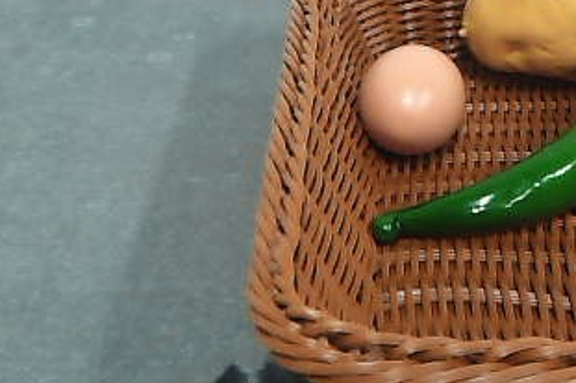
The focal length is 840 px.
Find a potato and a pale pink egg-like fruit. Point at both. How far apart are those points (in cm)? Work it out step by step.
Potato: pixel (575, 2), depth ≈ 35.4 cm
Pale pink egg-like fruit: pixel (413, 86), depth ≈ 33.3 cm
Offset in the image plane ≈ 8.0 cm
Depth offset = 35.4 - 33.3 = 2.1 cm
Total distance = √(offset in the image plane² + depth offset²) = √(8.0² + 2.1²) = 8.3 cm
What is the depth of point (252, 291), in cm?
22.2
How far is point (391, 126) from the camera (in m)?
0.333
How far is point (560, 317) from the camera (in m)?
0.274
